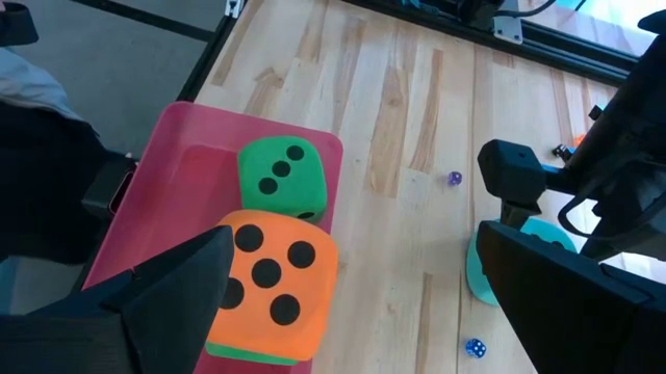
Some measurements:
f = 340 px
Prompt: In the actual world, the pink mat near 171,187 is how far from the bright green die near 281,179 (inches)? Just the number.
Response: 5.6

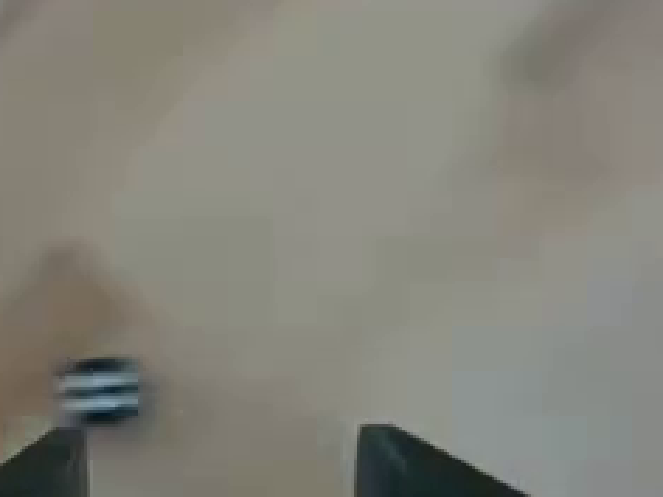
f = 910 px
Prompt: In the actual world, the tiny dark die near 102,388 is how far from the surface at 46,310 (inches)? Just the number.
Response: 1.0

